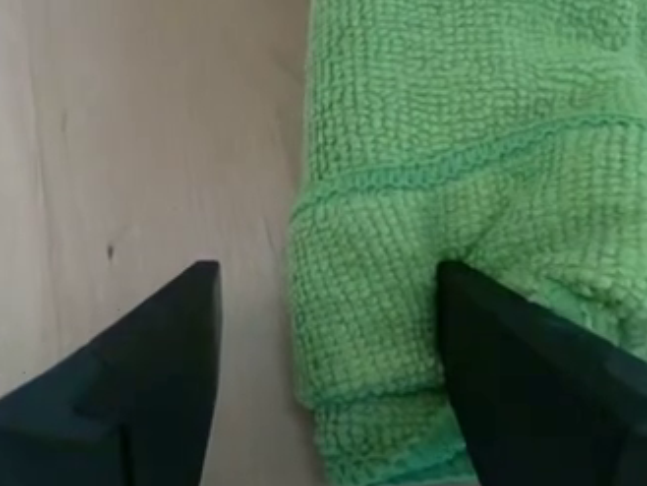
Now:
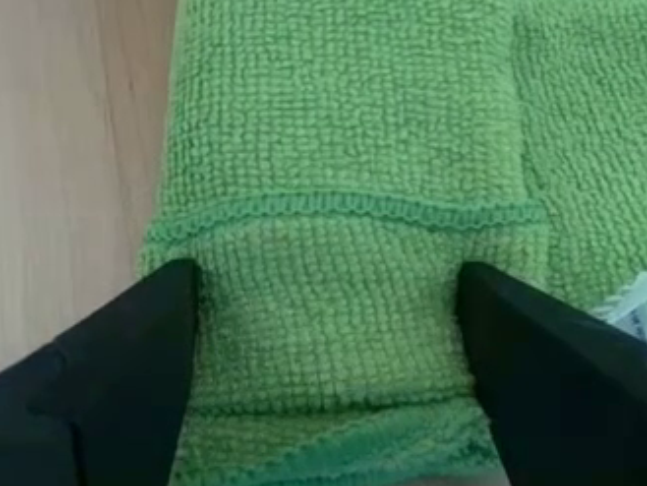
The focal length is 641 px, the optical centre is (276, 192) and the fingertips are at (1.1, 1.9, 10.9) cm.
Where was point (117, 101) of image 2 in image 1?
[47, 142]
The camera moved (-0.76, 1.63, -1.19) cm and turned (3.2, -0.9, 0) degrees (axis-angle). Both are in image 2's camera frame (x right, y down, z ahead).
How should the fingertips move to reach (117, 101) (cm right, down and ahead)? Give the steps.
In image 1: (47, 142)
Lens distortion: small
Corrected for the turn = (47, 142) rotated by (-3.2, 0.9, 0) degrees = (59, 178)
Shift in y = 178 - 101 = 77 px
Pixels from centre = 178 - 192 = -14 px
Depth = (focal length · move down - pixels from centre · move ahead) / shift = (641 · 1.63 - (-14) · (-1.19)) / 77 = (1044.83 - 16.66) / 77 = 1028.17 / 77 = 13.4 cm
Right of the camera = (x - centre x) · depth / focal length = (117 - 276) · 13.4 / 641 = -3.3 cm
Down from the camera = (y - centre y) · depth / focal length = (101 - 192) · 13.4 / 641 = -1.9 cm
From the fingertips = (right, down, depth) - fingertips = (-3.3, -1.9, 13.4) - (1.1, 1.9, 10.9) = (-4.4, -3.8, 2.5) cm
Is that point where the fingertips would close? no
